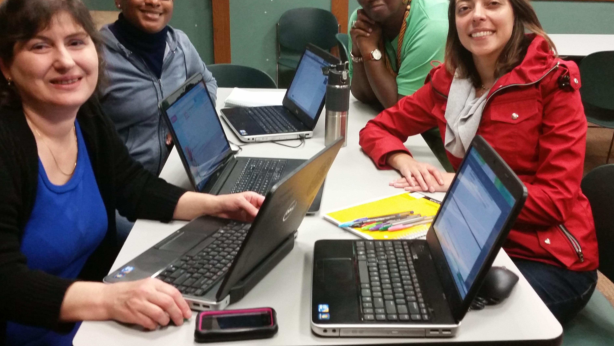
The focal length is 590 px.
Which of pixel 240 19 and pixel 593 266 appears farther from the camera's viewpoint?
pixel 240 19

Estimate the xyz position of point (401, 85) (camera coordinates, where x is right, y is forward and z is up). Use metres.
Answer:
(0.37, 2.31, 0.34)

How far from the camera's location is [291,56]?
4.70m

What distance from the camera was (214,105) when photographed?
81.9 inches

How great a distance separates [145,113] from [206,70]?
22.0 inches

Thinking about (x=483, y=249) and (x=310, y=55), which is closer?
(x=483, y=249)

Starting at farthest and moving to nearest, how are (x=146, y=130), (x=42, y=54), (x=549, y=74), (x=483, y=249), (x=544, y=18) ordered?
(x=544, y=18), (x=146, y=130), (x=549, y=74), (x=42, y=54), (x=483, y=249)

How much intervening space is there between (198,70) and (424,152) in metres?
0.94

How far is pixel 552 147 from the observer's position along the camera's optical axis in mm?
1488

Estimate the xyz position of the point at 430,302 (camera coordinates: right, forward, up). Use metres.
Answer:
(0.22, 1.05, -0.23)

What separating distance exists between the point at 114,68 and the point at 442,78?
1064 mm

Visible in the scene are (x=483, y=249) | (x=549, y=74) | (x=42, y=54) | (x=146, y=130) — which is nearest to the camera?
(x=483, y=249)

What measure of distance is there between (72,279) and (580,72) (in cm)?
262

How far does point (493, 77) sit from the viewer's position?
1713 millimetres

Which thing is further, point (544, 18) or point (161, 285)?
point (544, 18)

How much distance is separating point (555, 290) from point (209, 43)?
3980 millimetres

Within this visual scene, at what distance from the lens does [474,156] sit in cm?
110

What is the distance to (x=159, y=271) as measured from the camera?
1.16m

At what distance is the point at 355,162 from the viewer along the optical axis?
186cm

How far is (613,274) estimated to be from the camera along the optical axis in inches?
60.8

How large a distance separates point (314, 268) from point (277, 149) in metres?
0.88

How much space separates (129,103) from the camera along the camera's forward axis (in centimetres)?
198

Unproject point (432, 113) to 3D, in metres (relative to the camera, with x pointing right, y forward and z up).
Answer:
(0.41, 1.93, 0.19)
